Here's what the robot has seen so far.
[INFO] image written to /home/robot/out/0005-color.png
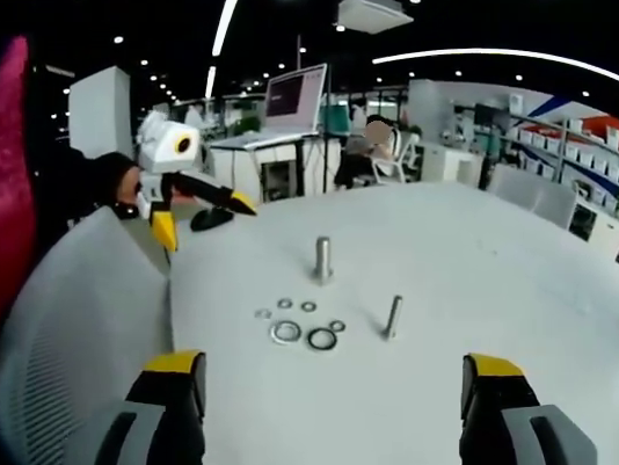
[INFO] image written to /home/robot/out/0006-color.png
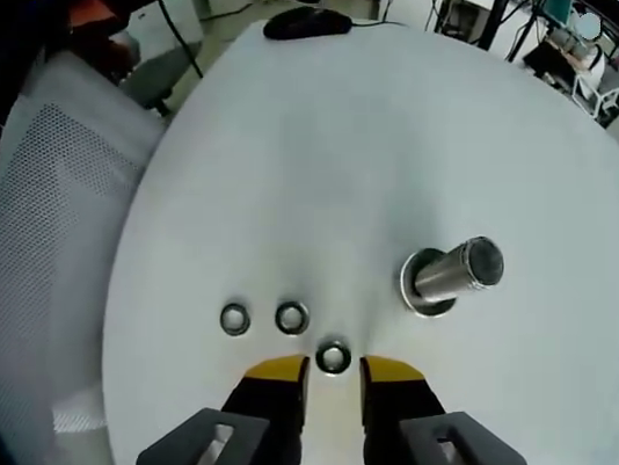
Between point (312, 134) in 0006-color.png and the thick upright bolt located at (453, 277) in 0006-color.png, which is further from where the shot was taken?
Point (312, 134) in 0006-color.png
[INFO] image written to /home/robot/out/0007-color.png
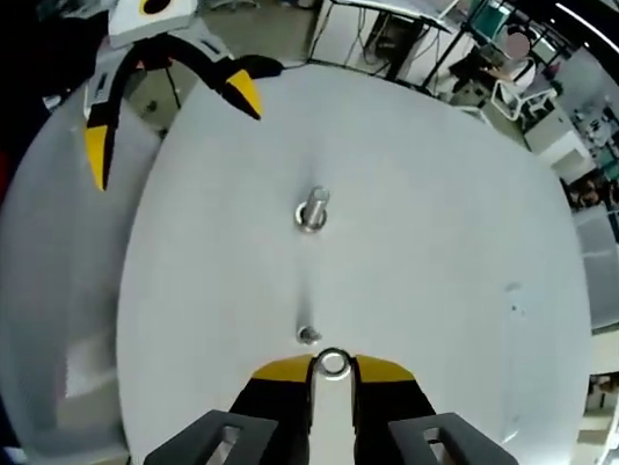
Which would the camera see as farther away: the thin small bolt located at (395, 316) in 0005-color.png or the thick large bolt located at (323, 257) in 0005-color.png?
The thick large bolt
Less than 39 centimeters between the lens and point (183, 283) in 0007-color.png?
Yes
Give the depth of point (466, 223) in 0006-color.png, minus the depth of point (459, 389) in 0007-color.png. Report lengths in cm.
-10.3 centimeters
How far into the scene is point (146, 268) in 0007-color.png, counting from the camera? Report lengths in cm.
24.1 centimeters
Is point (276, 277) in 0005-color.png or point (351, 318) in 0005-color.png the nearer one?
Point (351, 318) in 0005-color.png
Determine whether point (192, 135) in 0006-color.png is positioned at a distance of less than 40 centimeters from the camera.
Yes
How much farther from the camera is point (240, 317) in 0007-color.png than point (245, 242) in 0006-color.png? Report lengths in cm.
9.4 centimeters
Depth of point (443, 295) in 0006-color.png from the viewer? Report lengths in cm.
9.3 centimeters
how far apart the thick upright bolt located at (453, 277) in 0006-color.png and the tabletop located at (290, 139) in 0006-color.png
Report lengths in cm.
14.4 centimeters
